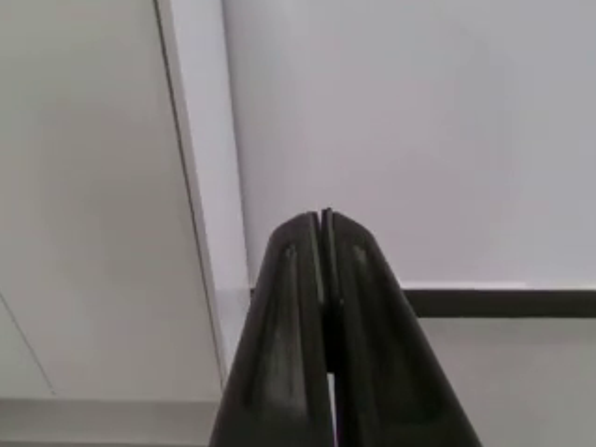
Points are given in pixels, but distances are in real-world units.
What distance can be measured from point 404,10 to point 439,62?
10.3cm

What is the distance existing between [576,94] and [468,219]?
0.288m

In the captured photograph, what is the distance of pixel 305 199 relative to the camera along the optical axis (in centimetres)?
109.4

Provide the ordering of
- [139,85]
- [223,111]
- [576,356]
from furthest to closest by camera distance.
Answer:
[576,356] > [223,111] > [139,85]

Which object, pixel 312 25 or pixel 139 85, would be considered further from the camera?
pixel 312 25

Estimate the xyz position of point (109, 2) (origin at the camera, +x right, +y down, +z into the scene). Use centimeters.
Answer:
(-16.9, -19.5, 54.4)

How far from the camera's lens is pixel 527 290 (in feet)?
4.198

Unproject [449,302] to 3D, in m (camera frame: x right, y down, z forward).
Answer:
(0.316, 0.167, 1.295)

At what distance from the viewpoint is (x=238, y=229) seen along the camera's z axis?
105.9cm

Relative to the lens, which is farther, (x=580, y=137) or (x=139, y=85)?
(x=580, y=137)

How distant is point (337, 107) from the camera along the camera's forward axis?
0.996m

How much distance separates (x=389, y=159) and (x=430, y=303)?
38.0 cm

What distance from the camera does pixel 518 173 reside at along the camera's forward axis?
108.2cm

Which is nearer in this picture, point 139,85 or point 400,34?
point 139,85

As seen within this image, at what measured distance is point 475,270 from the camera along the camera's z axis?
1.255 meters

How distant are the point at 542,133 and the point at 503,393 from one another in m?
0.491

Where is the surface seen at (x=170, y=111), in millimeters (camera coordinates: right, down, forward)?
(-132, -114, 626)

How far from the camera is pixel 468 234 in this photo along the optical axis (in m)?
1.184

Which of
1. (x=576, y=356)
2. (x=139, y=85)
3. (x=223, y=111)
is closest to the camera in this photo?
(x=139, y=85)

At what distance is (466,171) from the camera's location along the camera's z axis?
1.078 m

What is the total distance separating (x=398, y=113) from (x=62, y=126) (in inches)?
21.80

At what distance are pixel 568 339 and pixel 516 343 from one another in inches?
4.29

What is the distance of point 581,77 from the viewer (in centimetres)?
96.3
